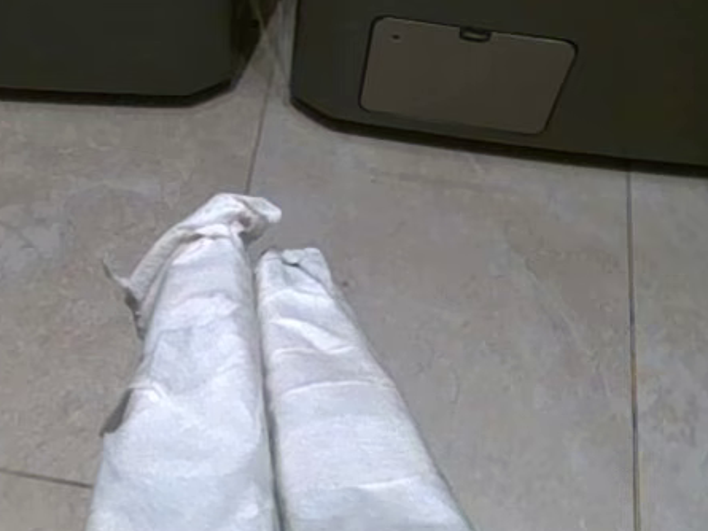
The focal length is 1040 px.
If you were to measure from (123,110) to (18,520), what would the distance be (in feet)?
1.451

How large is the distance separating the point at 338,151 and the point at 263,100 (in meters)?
0.098

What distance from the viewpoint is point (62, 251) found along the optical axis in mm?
925

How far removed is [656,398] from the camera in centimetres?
90.5

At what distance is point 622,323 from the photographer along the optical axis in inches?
37.21

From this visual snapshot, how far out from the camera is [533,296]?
951mm

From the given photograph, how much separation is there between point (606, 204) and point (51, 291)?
51.9cm

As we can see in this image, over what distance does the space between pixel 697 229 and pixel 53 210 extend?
592 millimetres

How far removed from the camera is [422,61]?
36.95 inches

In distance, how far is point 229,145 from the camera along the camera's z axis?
1.020 meters

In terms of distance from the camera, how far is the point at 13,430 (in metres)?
0.820

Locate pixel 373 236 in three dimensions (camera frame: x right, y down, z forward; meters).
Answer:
(0.012, -0.026, 0.973)

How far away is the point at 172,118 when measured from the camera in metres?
1.032

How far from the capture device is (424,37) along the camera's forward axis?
91.7cm

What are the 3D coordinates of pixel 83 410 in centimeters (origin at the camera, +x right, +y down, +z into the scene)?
(-22.7, 12.2, 83.7)

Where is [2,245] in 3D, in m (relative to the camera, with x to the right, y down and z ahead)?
(-0.328, -0.020, 0.922)
